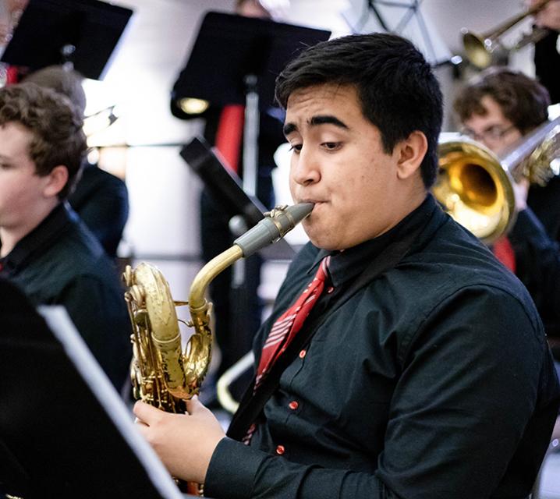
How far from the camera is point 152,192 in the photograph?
22.6 feet

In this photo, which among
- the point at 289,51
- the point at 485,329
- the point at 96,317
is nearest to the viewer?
the point at 485,329

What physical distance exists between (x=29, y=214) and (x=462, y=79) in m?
5.30

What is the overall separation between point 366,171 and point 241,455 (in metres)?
0.55

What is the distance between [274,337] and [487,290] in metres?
0.50

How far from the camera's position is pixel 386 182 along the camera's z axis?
5.01 feet

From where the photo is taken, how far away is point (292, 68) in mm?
1563

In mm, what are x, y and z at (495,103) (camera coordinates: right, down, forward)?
(738, -501, 2848)

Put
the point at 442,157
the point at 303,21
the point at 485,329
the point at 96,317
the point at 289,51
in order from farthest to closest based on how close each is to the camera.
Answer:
the point at 303,21 → the point at 289,51 → the point at 442,157 → the point at 96,317 → the point at 485,329

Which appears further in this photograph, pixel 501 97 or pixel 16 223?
pixel 501 97

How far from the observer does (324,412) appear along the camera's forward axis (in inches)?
56.6

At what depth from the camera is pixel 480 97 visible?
114 inches

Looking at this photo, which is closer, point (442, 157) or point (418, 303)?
point (418, 303)

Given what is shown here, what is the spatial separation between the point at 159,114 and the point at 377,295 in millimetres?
5669

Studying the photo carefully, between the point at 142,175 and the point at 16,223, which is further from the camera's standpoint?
the point at 142,175

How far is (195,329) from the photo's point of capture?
1726mm

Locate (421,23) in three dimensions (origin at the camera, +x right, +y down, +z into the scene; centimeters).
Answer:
(55, -87, 321)

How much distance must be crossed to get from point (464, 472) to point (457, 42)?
6.04 m

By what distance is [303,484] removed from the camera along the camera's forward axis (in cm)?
136

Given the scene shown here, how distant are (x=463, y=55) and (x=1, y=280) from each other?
6.14 metres

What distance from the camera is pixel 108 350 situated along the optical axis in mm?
2115

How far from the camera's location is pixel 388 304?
146 cm

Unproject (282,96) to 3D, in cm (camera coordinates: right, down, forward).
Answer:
(1, -30, 160)
